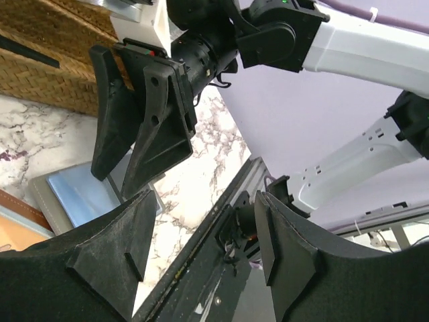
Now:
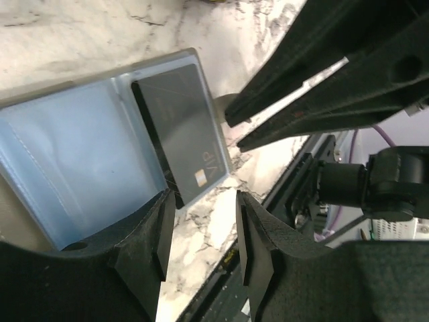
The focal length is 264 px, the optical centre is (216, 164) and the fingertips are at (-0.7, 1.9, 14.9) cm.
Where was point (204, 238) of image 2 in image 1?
[154, 251]
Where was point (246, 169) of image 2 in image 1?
[176, 211]
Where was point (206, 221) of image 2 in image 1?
[154, 240]
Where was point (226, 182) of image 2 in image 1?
[163, 218]
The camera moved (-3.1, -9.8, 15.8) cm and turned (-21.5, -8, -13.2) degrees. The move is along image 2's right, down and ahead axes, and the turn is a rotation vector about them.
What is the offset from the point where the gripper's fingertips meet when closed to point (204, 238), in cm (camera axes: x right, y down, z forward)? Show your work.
Match in image 1: (154, 251)
Lens distortion: small
Without the rotation = (154, 251) rotated by (21.5, 8, 13.2) degrees = (188, 138)
Parallax in y = 138 - 238 = -100 px
Pixels from centre = 138 - 164 = -26 px
Depth = (focal length * move down - pixels from centre * move ahead) / parallax = (264 * (-9.8) - (-26) * 15.8) / (-100) = (-2587.2 - (-410.8)) / (-100) = -2176.4 / (-100) = 21.8 cm
Right of the camera = (x - centre x) * depth / focal length = (204 - 216) * 21.8 / 264 = -1.0 cm
Down from the camera = (y - centre y) * depth / focal length = (238 - 164) * 21.8 / 264 = 6.1 cm
From the fingertips = (right, down, depth) - fingertips = (-1.0, 6.1, 21.8) - (-0.7, 1.9, 14.9) = (-0.3, 4.2, 6.9) cm
Between the fingers? no
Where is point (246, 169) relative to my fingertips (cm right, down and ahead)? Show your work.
Match in image 1: (176, 211)
Lens distortion: small
Without the rotation = (176, 211) rotated by (21.5, 8, 13.2) degrees = (215, 105)
Parallax in y = 105 - 169 = -64 px
Pixels from centre = 105 - 164 = -59 px
Depth = (focal length * move down - pixels from centre * move ahead) / parallax = (264 * (-9.8) - (-59) * 15.8) / (-64) = (-2587.2 - (-932.2)) / (-64) = -1655 / (-64) = 25.9 cm
Right of the camera = (x - centre x) * depth / focal length = (246 - 216) * 25.9 / 264 = 2.9 cm
Down from the camera = (y - centre y) * depth / focal length = (169 - 164) * 25.9 / 264 = 0.5 cm
From the fingertips = (right, down, depth) - fingertips = (2.9, 0.5, 25.9) - (-0.7, 1.9, 14.9) = (3.6, -1.4, 11.0) cm
Between the fingers? no
